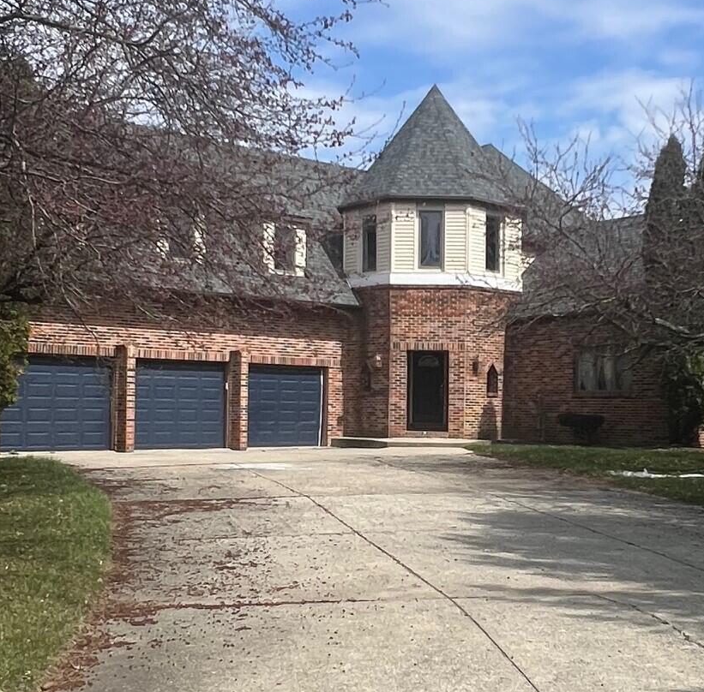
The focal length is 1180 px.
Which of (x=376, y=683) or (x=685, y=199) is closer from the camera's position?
(x=376, y=683)

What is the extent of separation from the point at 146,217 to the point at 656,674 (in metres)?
4.46

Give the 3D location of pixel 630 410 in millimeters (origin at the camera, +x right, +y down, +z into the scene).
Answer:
(6961, 1621, 29056)

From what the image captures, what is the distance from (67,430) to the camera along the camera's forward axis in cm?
2565

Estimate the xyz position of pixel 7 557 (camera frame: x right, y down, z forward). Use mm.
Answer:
(-2831, 1744, 10043)

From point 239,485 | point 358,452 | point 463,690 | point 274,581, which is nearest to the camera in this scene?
point 463,690

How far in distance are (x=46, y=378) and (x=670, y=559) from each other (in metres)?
17.8

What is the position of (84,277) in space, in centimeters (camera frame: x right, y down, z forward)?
(-260, -67, 1178)

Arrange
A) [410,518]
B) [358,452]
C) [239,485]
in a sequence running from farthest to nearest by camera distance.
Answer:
[358,452], [239,485], [410,518]

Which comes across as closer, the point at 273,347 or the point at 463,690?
the point at 463,690

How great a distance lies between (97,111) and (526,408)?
894 inches

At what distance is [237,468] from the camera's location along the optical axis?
20.5 m

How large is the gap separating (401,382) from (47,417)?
8351 mm

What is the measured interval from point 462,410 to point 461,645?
2213 centimetres

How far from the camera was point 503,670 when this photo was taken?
6420mm

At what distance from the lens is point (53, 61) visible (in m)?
9.65

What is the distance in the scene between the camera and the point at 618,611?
315 inches

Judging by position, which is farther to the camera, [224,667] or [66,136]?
[66,136]

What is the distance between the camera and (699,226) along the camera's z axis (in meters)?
19.2

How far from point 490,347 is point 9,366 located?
13.4 m

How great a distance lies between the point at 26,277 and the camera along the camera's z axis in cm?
1194

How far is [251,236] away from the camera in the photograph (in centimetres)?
919

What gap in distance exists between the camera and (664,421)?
1129 inches
